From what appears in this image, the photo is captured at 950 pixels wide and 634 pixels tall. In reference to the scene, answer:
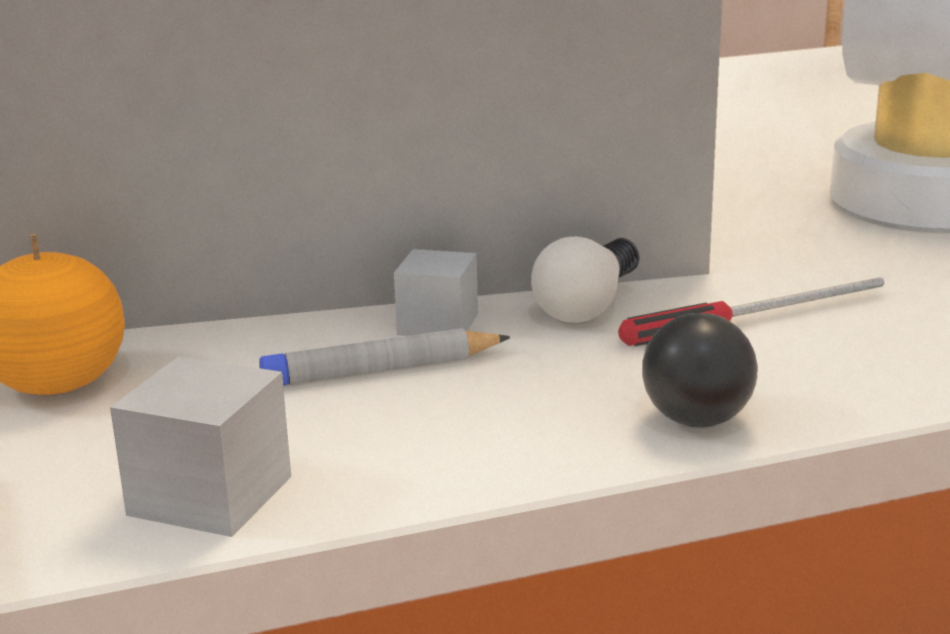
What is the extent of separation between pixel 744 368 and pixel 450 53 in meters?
0.196

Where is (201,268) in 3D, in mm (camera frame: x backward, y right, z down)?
(-601, -122, -21)

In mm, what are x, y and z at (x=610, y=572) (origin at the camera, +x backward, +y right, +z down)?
(-1900, 191, 359)

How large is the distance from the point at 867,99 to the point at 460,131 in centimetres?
44.8

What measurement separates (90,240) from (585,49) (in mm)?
232

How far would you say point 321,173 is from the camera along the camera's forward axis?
594 millimetres

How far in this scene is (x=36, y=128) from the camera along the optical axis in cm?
56.4

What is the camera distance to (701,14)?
0.598m

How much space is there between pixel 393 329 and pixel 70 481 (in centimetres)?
16.8

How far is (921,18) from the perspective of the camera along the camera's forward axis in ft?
2.182

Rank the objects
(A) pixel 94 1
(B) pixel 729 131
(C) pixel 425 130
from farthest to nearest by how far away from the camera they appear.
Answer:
(B) pixel 729 131
(C) pixel 425 130
(A) pixel 94 1

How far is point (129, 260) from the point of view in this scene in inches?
23.36

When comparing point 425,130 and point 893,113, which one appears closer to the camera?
point 425,130

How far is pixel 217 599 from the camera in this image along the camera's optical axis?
0.435 metres

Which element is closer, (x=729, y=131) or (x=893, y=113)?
(x=893, y=113)

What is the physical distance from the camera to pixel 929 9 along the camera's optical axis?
2.173 feet

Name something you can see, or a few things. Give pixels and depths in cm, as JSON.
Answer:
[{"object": "ball", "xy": [700, 369], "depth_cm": 48.2}, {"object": "bulb", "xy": [581, 276], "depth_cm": 57.7}]

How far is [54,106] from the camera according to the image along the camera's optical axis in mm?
562
